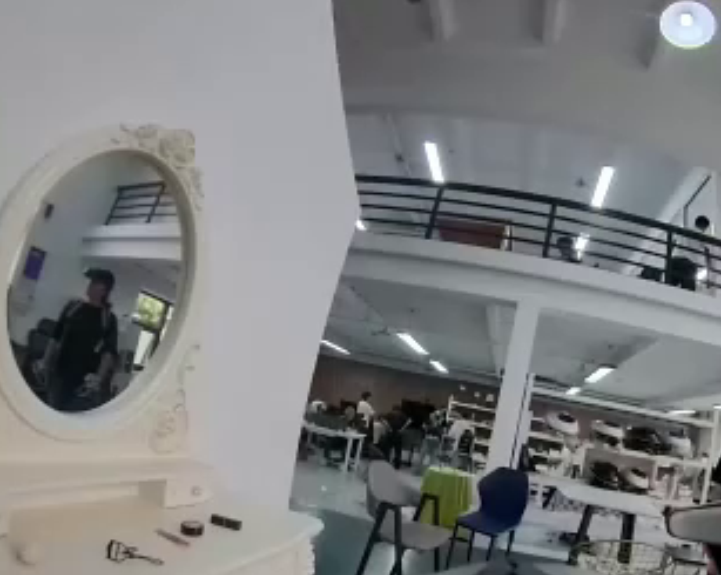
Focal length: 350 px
[INFO] distance from camera to the spot at (x=287, y=332) (cm): 145
[INFO] the spot at (x=442, y=212) camera distance (cm): 384
[INFO] the spot at (x=529, y=207) depth from viewpoint (cm): 361
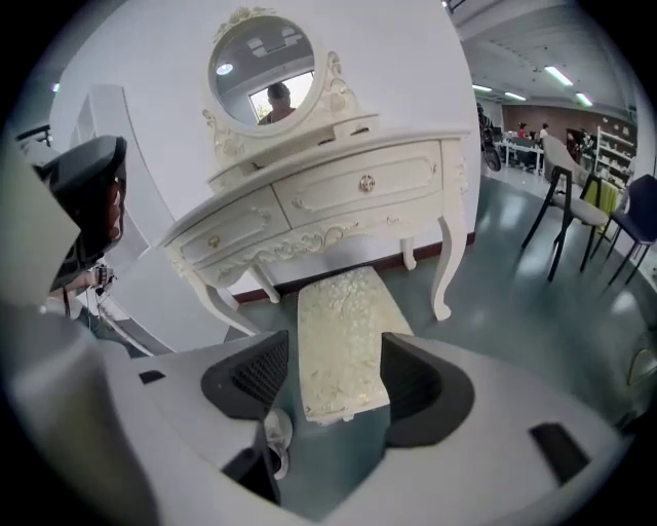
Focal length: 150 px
[INFO] distance from camera to the stool located at (x=339, y=308) (cm): 38
[INFO] the spot at (x=238, y=209) camera distance (cm): 34
[INFO] the spot at (x=334, y=372) depth from viewpoint (cm): 26
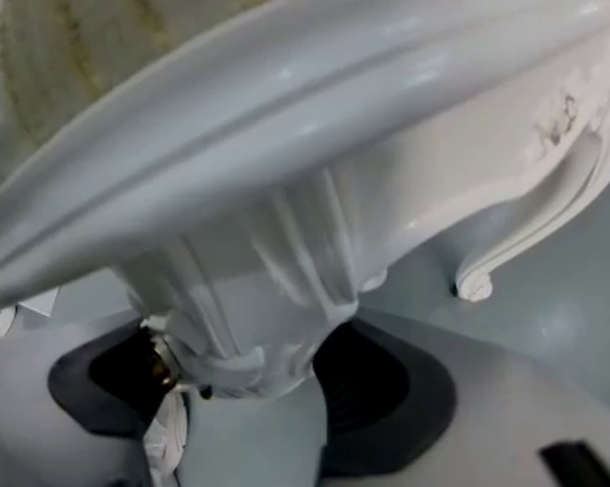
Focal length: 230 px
[INFO] distance from camera to the spot at (x=434, y=288) (cm): 37
[INFO] the spot at (x=100, y=315) camera distance (cm): 45
[INFO] the spot at (x=424, y=297) depth from viewpoint (cm): 37
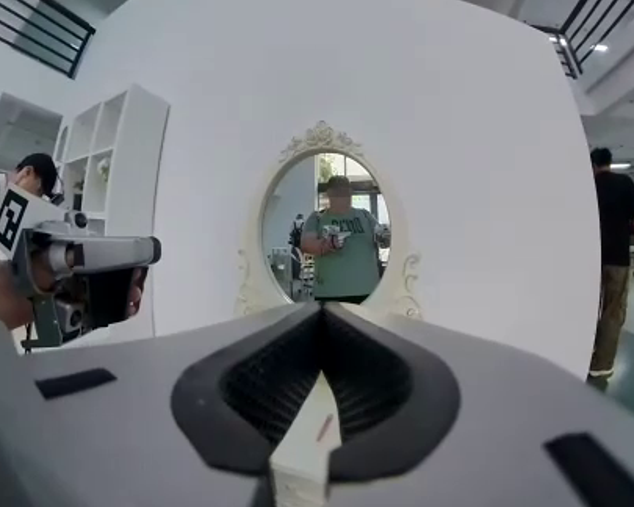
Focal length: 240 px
[INFO] distance from camera to the spot at (x=177, y=252) (cm): 98
[INFO] the spot at (x=191, y=19) camera distance (cm): 87
[INFO] the spot at (x=451, y=140) depth from viewpoint (cm): 63
